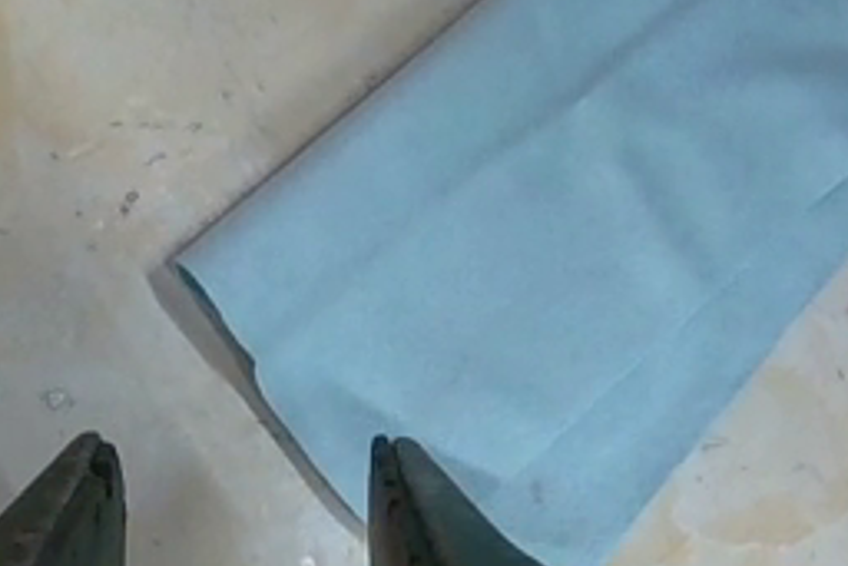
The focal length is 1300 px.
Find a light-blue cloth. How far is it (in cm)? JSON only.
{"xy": [528, 269], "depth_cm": 19.3}
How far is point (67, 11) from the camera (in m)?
0.18
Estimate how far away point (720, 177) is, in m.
0.20
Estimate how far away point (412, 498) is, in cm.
12.2
